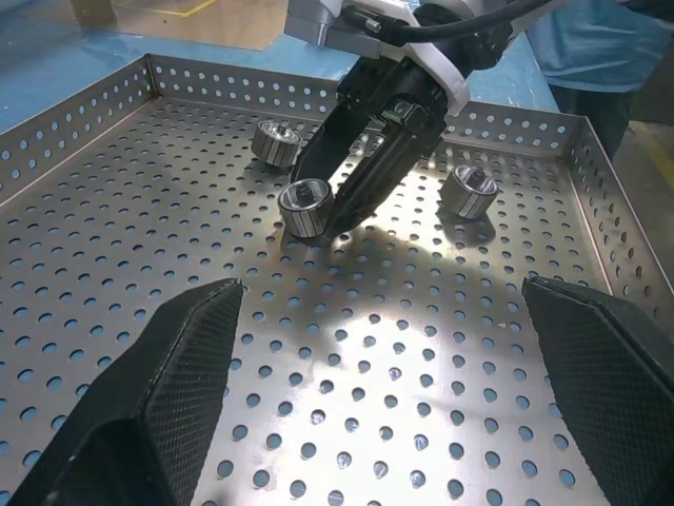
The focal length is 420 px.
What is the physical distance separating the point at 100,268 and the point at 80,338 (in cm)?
5.2

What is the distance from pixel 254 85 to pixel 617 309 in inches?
15.31

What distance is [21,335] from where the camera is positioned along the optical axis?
21.3cm

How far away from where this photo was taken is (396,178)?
0.771 ft

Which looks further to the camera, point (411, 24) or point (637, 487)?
point (411, 24)

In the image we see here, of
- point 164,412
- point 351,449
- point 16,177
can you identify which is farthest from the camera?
point 16,177

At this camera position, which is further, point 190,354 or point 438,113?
point 438,113

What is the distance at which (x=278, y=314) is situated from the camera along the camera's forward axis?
0.231 metres

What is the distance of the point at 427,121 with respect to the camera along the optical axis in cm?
22.7

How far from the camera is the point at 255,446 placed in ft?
0.576

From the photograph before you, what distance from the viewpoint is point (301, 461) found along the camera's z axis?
173 millimetres

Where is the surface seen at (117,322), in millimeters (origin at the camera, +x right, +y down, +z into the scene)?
(-120, 36, 222)

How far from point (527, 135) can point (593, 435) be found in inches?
13.42

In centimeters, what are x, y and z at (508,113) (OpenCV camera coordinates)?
(14.8, -12.5, 35.8)

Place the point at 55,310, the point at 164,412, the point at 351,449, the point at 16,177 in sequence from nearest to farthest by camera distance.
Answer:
the point at 164,412, the point at 351,449, the point at 55,310, the point at 16,177

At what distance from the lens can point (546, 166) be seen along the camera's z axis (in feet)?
1.171

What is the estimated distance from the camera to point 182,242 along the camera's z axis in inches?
10.56

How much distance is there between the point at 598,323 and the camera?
7.3cm

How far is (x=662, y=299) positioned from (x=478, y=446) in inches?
5.30

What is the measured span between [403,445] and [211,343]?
0.130 m

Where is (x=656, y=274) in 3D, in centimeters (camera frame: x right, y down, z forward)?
(17.9, 1.0, 22.9)

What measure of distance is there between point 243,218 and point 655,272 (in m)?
0.255
